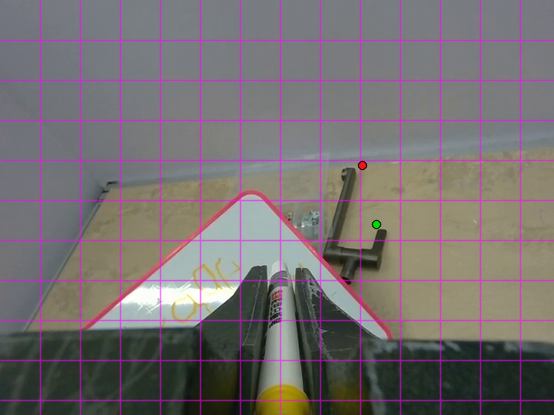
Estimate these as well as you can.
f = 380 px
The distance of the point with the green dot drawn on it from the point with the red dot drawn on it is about 0.14 metres.
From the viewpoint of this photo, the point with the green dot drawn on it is 0.62 metres away.
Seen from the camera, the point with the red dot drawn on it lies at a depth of 0.72 metres.
